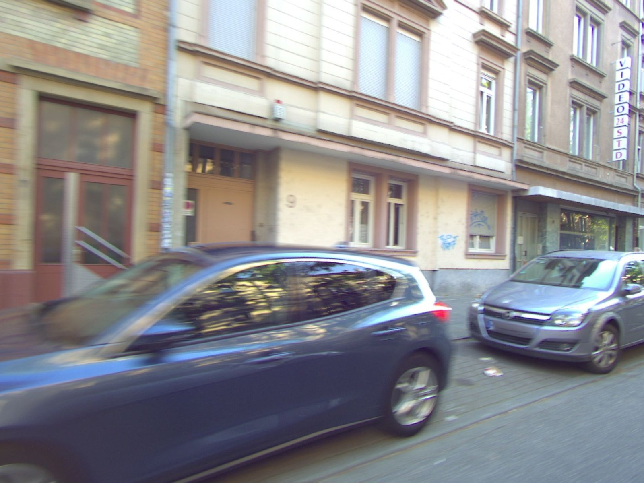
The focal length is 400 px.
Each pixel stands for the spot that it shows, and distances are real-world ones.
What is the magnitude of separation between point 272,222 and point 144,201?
2686 millimetres

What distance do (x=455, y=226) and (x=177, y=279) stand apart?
10.8m

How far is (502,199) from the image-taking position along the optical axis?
13158 millimetres

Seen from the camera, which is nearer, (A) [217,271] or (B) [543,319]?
(A) [217,271]

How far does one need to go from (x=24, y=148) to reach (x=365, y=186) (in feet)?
24.1

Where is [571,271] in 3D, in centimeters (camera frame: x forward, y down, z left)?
(770, 54, -474)

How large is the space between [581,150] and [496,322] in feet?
50.6

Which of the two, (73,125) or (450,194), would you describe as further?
(450,194)

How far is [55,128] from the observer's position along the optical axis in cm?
631

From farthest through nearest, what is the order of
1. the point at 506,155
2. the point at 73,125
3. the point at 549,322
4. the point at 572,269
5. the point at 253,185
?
the point at 506,155 → the point at 253,185 → the point at 572,269 → the point at 73,125 → the point at 549,322

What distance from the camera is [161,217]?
6977 millimetres

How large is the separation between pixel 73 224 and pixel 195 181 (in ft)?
8.08

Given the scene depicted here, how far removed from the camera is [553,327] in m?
4.88

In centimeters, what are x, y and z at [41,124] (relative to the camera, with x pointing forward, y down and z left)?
(622, -180, 451)

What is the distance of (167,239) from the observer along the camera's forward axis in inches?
281

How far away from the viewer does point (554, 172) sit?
48.2ft

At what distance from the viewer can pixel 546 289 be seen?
17.8 ft

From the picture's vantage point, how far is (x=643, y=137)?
20.5 meters

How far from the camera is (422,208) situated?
11195 millimetres

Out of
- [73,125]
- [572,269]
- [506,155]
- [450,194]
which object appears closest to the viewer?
[73,125]

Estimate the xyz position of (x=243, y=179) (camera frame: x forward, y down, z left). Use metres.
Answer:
(8.84, -1.33, 1.77)

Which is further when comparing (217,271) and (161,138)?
(161,138)

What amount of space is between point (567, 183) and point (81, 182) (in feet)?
53.4
